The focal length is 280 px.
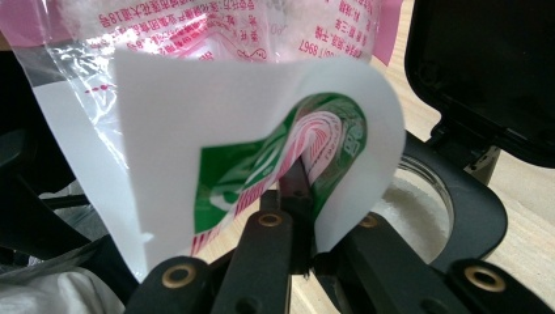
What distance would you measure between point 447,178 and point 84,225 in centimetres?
154.4

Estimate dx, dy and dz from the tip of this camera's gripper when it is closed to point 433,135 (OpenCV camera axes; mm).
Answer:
(60, -18, 11)

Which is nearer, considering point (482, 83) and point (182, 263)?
point (182, 263)

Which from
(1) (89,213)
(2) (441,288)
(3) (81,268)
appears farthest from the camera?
(1) (89,213)

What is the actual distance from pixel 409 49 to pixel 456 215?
0.07 metres

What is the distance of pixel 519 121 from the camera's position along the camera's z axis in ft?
0.31

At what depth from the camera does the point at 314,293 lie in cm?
18.5

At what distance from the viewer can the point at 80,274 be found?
0.32 metres

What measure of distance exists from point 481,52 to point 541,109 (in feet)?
0.08

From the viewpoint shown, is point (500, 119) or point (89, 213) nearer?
point (500, 119)

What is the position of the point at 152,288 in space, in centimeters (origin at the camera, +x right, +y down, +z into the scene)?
(-2.5, 2.6, 5.6)

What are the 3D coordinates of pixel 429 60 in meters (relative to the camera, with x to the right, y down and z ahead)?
(0.063, -0.039, 0.115)

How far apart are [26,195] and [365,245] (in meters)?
0.49

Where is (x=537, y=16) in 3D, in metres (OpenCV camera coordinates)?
(0.071, -0.038, 0.077)

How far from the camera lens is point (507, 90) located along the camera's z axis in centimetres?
9.3

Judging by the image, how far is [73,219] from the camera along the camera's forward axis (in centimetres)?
134.3

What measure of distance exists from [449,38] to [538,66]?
0.03 m

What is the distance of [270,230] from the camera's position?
0.07 meters

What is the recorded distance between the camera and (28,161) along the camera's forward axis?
0.40 m

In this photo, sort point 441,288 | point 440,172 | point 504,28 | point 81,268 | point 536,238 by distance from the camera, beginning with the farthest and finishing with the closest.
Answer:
1. point 81,268
2. point 536,238
3. point 440,172
4. point 504,28
5. point 441,288

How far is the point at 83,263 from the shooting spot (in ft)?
1.24

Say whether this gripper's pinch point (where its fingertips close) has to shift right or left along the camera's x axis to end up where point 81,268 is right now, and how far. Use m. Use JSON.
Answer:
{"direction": "left", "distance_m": 0.253}

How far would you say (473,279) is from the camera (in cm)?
5.7

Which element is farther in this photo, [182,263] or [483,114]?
[483,114]

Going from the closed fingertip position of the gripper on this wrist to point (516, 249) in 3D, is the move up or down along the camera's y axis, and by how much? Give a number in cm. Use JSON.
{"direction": "down", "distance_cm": 4.3}

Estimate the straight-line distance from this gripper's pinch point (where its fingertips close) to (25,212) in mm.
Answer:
460

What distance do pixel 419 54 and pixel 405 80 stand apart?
0.473ft
